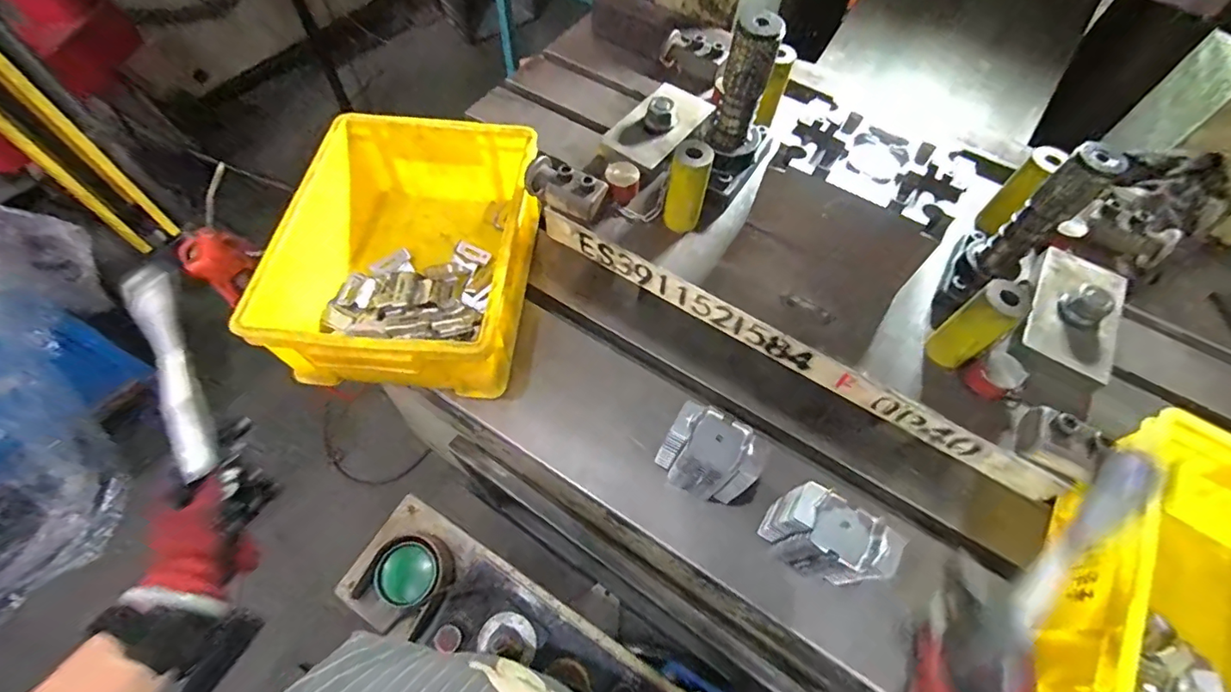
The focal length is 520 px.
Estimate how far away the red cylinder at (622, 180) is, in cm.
59.6
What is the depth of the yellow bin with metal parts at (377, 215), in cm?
64.3
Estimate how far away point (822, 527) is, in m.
0.460
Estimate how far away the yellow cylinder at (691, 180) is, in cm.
55.9
